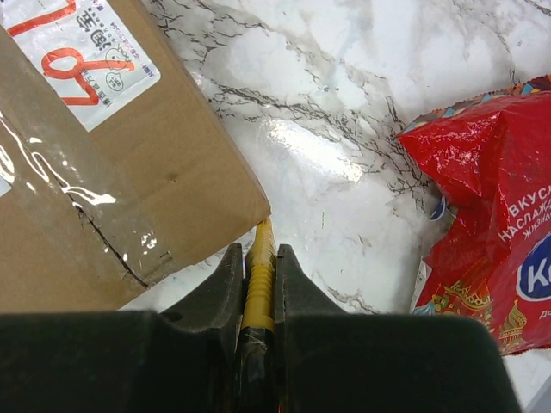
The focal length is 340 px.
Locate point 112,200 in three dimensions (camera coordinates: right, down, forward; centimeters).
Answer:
(-7.8, -0.4, 15.9)

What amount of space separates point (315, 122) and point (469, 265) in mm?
151

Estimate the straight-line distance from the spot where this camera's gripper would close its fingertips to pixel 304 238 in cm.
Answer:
12.8

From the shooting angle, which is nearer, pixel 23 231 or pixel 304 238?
pixel 23 231

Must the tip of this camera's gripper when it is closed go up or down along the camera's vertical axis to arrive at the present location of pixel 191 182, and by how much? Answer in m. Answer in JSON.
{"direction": "up", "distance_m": 0.032}

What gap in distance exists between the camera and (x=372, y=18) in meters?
0.245

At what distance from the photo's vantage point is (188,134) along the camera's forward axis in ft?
0.516

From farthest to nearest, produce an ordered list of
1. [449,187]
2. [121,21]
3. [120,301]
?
[449,187], [120,301], [121,21]

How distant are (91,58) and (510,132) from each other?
0.751ft

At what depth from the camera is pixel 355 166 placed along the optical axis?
0.266m

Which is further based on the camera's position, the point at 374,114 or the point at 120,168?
the point at 374,114

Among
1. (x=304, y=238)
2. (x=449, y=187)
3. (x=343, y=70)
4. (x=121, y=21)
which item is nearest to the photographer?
(x=121, y=21)

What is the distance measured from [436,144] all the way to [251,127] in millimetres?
129

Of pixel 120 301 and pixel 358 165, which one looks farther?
pixel 358 165

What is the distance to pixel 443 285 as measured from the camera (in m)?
0.251

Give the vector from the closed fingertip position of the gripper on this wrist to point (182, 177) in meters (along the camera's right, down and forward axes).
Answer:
(-0.039, -0.034, 0.012)

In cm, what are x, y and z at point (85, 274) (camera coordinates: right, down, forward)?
(-9.4, 3.3, 16.4)

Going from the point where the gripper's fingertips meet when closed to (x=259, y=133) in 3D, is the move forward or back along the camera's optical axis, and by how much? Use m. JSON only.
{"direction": "forward", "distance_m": 0.104}

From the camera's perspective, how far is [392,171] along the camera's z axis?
0.271 meters

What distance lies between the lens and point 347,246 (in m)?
0.280

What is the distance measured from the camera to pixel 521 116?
0.667 feet

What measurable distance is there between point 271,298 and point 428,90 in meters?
0.230

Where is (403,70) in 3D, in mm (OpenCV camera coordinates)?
(95, -105, 255)

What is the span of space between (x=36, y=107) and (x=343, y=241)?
8.62 inches

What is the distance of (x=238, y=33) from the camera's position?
0.777 ft

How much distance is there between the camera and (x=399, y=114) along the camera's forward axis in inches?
10.30

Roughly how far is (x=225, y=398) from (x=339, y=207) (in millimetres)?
211
